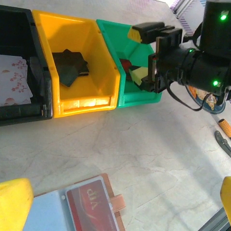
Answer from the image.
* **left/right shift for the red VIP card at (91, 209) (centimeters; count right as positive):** -5
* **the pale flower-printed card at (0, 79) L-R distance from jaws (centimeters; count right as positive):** -20
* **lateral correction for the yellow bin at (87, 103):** left
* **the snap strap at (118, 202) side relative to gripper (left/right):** left
